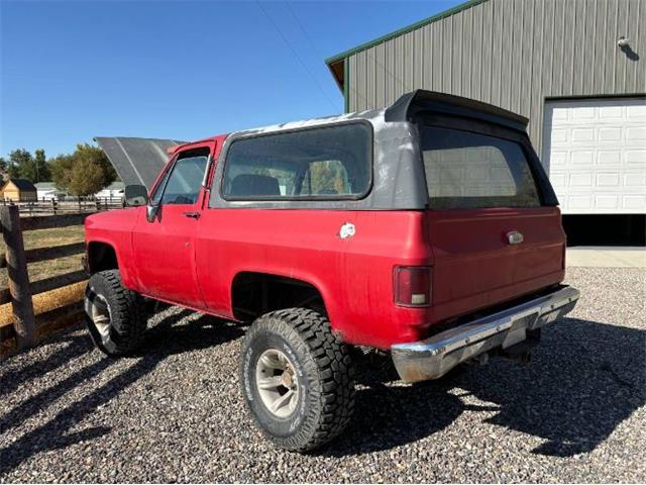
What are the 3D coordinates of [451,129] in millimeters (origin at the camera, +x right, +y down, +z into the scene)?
(782, -684, 2842)

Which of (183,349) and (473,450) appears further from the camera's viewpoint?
(183,349)

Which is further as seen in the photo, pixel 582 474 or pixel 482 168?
pixel 482 168

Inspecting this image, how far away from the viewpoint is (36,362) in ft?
14.0

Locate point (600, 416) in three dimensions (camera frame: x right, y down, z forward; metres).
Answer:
(1.86, 1.17, 3.14)

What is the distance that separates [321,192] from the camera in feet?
9.57

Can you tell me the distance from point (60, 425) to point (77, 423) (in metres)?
0.11

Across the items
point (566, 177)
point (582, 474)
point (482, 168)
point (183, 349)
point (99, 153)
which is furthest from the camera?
point (99, 153)

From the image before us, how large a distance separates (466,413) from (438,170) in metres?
1.70

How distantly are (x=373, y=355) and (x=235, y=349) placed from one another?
1.87 m

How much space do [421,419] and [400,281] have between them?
4.42ft

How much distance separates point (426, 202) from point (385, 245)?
299 millimetres

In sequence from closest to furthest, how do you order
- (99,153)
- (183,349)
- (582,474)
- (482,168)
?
(582,474) < (482,168) < (183,349) < (99,153)

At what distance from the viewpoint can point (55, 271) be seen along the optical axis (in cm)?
874

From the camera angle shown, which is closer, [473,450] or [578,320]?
[473,450]

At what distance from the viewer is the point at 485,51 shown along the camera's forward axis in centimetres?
1045

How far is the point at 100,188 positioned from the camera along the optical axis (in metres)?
57.2

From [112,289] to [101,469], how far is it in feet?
6.32

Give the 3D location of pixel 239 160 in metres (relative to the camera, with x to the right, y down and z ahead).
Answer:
(-0.61, -0.60, 3.42)

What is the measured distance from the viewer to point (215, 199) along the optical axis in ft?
11.2

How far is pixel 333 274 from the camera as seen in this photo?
2.56 m

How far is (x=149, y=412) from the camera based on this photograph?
10.8 ft

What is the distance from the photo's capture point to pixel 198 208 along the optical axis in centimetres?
351
